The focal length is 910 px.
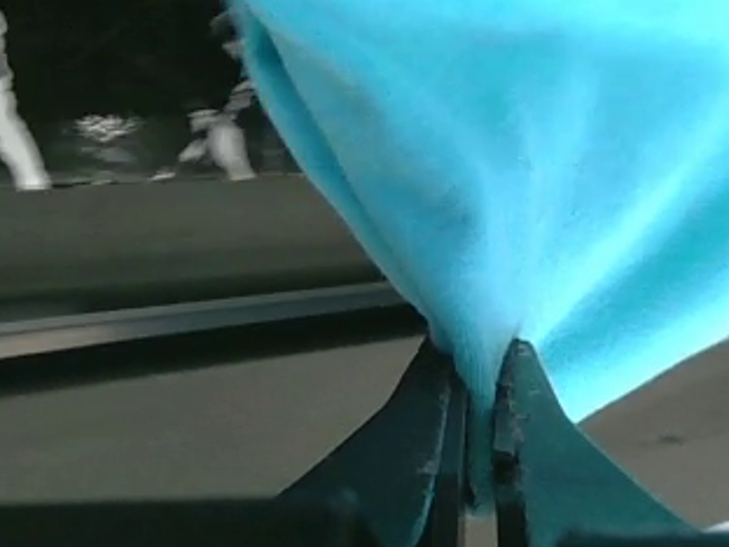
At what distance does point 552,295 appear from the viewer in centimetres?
16.0

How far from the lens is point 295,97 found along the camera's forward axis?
0.149 meters

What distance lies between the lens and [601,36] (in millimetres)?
163

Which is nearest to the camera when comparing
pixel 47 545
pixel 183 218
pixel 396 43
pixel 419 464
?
pixel 47 545

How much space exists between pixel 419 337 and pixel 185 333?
5.5 centimetres

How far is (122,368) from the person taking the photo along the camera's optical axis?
0.184 m

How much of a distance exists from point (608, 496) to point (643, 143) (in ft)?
0.335

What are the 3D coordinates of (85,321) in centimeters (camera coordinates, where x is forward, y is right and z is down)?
(17.5, -5.0, 0.9)

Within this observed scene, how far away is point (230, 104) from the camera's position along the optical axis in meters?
0.160

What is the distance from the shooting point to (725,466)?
31.2cm

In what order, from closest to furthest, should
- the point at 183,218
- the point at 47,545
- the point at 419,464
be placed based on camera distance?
the point at 47,545
the point at 419,464
the point at 183,218

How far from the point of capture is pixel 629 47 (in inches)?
6.56

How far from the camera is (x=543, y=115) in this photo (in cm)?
15.7

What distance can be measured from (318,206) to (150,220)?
0.032 metres

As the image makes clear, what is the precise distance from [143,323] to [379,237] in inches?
2.38

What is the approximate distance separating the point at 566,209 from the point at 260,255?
0.061m

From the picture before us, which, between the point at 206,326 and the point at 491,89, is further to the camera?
the point at 206,326

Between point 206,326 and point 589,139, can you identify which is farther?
point 206,326

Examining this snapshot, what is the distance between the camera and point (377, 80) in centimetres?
14.5

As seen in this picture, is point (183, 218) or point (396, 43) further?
point (183, 218)

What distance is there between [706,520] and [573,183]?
0.093 metres

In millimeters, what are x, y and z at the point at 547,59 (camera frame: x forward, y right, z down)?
(158, 33, -38)

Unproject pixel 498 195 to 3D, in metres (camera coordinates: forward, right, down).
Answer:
(0.147, 0.022, -0.013)
